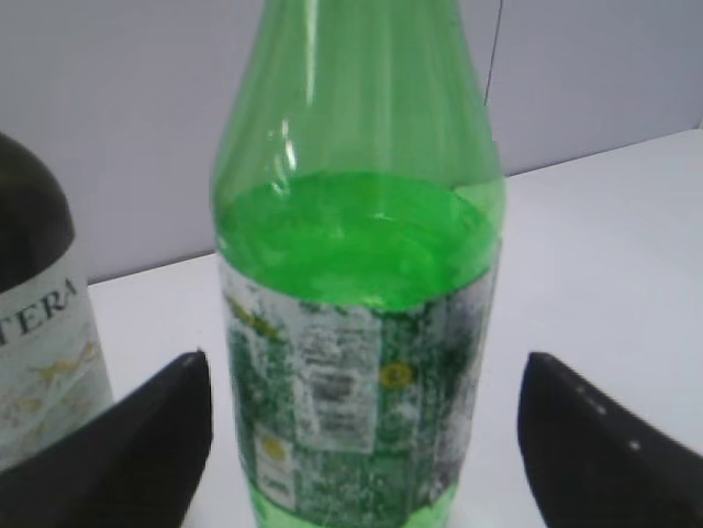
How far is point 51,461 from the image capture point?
0.075 meters

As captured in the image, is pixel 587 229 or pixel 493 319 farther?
pixel 587 229

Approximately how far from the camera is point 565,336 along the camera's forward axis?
13.10 inches

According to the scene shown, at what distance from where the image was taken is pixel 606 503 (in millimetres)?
83

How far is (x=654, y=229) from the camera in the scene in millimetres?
480

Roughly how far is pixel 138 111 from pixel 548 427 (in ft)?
1.065

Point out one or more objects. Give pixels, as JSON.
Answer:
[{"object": "sprite", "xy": [363, 320]}]

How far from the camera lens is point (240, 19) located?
35.6 cm

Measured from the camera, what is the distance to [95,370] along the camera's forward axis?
0.524ft

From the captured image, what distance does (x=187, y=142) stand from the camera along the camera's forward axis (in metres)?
0.376

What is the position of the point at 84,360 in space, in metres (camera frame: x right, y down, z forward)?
(-0.076, 0.031, 0.152)

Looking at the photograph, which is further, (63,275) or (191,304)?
(191,304)

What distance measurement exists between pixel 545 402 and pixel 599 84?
21.89 inches

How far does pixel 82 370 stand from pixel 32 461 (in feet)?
0.271

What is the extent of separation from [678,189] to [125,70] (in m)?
0.535

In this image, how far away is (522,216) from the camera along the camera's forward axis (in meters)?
0.477

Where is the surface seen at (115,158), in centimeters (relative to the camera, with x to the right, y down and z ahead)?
(-15.5, -5.8, 35.3)

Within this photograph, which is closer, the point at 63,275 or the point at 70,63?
the point at 63,275
